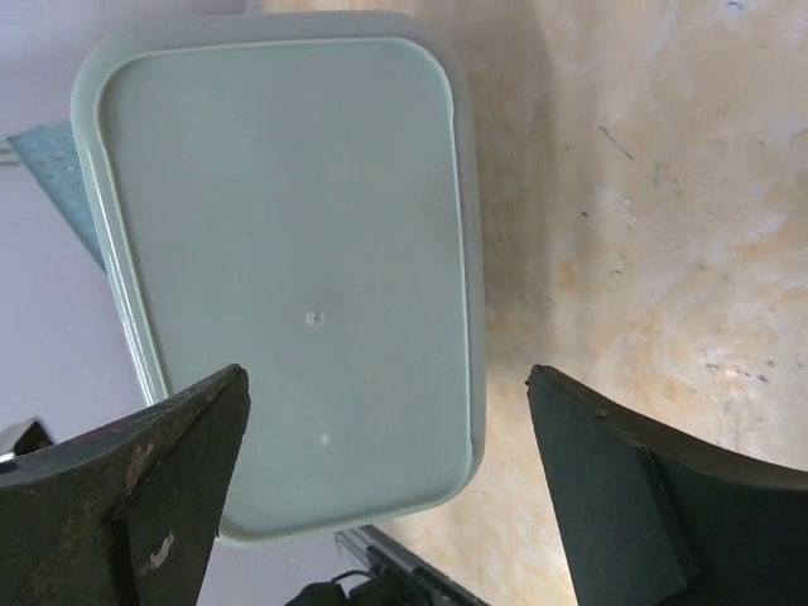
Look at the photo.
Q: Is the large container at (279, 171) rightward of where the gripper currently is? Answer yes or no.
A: no
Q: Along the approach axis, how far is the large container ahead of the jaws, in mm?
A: 84 mm
